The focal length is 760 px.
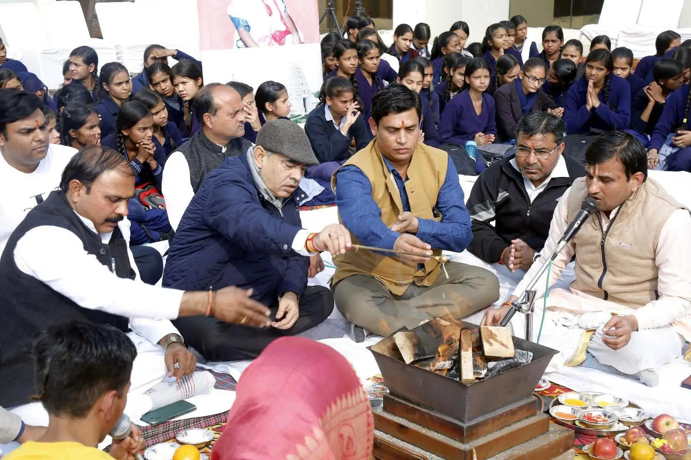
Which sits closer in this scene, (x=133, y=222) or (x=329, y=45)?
(x=133, y=222)

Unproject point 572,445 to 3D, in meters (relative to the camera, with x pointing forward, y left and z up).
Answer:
(2.62, -0.78, -0.74)

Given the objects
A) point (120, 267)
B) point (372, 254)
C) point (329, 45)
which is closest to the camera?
point (120, 267)

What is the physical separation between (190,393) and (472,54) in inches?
349

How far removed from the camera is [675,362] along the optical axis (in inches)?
133

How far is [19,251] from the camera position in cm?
261

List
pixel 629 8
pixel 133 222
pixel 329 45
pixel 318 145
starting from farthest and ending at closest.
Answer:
pixel 629 8 → pixel 329 45 → pixel 318 145 → pixel 133 222

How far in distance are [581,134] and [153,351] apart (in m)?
5.31

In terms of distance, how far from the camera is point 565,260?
3.76m

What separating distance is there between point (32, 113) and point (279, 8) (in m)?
4.79

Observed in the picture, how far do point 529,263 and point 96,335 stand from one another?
9.11 feet

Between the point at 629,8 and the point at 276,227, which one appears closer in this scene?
the point at 276,227

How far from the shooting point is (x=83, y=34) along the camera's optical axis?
41.3 feet

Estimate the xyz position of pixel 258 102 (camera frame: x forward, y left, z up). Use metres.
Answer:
(6.37, 0.73, 1.07)

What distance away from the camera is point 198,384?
10.6ft

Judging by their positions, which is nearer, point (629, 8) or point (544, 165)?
point (544, 165)

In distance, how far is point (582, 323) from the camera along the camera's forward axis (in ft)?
11.3

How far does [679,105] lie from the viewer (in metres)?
6.54

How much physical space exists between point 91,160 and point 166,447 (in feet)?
3.54

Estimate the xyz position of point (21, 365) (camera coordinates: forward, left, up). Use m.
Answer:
(2.66, 1.13, -0.47)

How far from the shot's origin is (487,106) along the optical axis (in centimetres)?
750

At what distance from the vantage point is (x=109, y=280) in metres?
2.69

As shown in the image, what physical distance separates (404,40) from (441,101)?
7.69ft
